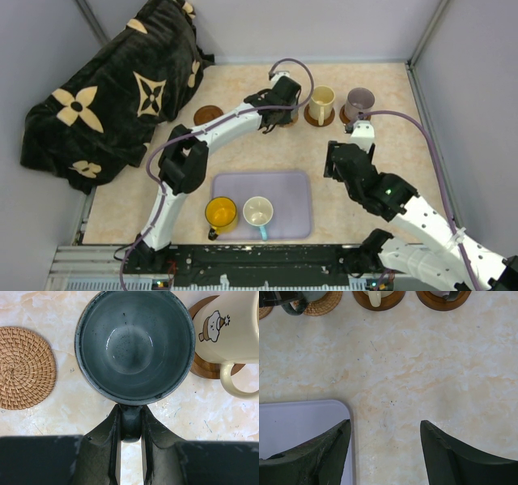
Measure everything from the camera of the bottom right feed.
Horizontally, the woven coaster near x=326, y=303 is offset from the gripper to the left.
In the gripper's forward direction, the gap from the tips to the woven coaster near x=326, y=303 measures 0.287 m.
